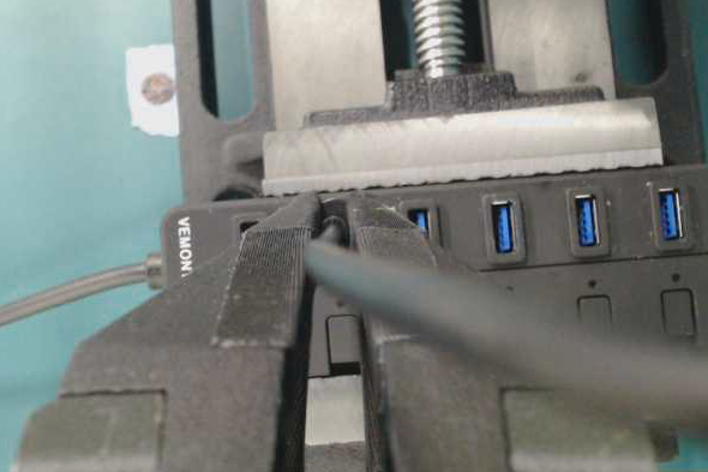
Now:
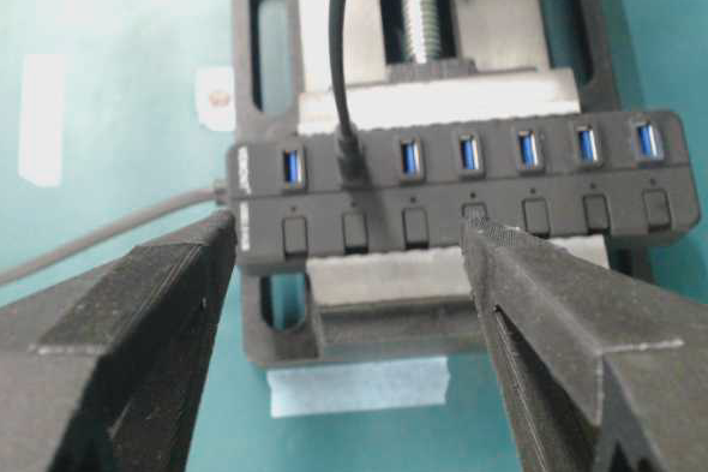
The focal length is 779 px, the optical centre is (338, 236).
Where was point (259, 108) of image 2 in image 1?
[212, 110]
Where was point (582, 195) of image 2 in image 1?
[660, 290]
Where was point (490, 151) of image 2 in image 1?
[534, 224]
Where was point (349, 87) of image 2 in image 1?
[335, 120]
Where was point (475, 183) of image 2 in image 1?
[513, 271]
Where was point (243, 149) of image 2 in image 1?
[184, 220]
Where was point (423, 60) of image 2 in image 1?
[439, 72]
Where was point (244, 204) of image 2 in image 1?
hidden
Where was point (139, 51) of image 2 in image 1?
[46, 19]
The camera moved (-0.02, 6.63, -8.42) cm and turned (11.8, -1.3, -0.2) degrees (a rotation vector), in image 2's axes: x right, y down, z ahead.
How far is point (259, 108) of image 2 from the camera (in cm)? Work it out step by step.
In image 1: (212, 110)
Lens distortion: small
Without the rotation = (212, 110) rotated by (-11.8, 1.3, 0.2) degrees = (232, 271)
Shift in y = 271 - 108 = 163 px
Pixels from centre = 271 - 236 = 35 px
Depth = (focal length · move down - pixels from centre · move ahead) / shift = (779 · 6.63 - 35 · (-8.42)) / 163 = (5164.77 - (-294.7)) / 163 = 5459.47 / 163 = 33.5 cm
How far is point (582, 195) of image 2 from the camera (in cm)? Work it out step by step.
In image 1: (660, 290)
Lens distortion: small
Without the rotation = (660, 290) rotated by (-11.8, 1.3, 0.2) degrees = (693, 459)
Shift in y = 459 - 195 = 264 px
Pixels from centre = 459 - 236 = 223 px
Depth = (focal length · move down - pixels from centre · move ahead) / shift = (779 · 6.63 - 223 · (-8.42)) / 264 = (5164.77 - (-1877.66)) / 264 = 7042.43 / 264 = 26.7 cm
